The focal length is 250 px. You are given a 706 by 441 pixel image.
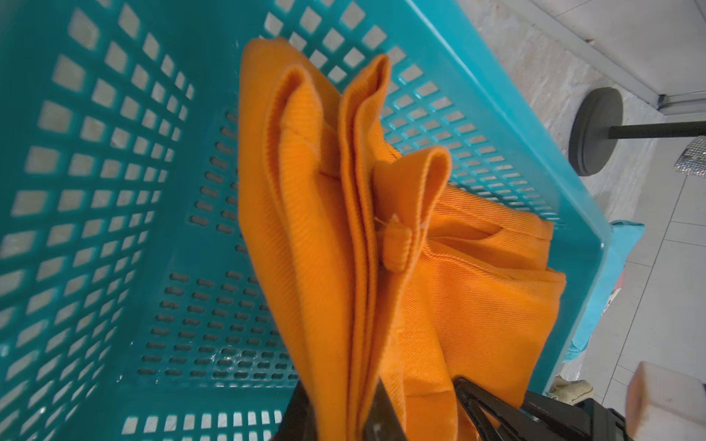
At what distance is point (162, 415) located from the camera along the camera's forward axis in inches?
6.70

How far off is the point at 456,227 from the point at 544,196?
0.205ft

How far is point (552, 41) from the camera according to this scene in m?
0.271

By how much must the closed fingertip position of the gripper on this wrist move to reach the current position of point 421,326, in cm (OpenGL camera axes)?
(5.2, -1.9, -8.1)

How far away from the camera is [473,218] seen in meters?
0.199

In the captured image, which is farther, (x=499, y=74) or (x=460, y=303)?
(x=460, y=303)

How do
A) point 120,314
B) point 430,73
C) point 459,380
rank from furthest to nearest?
1. point 459,380
2. point 120,314
3. point 430,73

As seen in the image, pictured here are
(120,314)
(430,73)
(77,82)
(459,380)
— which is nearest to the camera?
(77,82)

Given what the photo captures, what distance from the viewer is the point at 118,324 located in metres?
0.149

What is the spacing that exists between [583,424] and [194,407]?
0.284m

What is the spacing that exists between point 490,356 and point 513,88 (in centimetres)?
18.1

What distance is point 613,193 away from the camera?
0.482 metres

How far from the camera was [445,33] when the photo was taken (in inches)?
3.35

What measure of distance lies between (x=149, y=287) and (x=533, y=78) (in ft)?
1.301

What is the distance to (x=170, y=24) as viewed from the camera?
93mm

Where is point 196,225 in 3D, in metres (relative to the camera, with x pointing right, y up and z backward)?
(-0.097, -0.002, -0.158)

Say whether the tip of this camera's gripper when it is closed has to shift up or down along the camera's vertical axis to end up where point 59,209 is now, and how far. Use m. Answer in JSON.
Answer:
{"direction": "up", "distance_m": 0.055}

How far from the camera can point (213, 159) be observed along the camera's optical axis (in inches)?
5.93

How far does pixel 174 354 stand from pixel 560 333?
1.122 ft

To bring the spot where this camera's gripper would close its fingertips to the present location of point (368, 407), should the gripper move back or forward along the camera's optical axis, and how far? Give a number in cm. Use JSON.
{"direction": "back", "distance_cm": 3.6}

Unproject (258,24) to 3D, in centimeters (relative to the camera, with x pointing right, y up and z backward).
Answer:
(-3.4, 7.1, -9.4)

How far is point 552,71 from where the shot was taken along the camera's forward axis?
11.23 inches

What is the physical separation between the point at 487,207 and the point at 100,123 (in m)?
0.229

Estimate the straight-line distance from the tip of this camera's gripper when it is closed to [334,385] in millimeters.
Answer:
37

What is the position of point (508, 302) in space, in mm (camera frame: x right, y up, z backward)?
(123, -58, -190)

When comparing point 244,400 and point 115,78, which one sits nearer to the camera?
point 115,78

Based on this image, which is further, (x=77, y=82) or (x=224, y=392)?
(x=224, y=392)
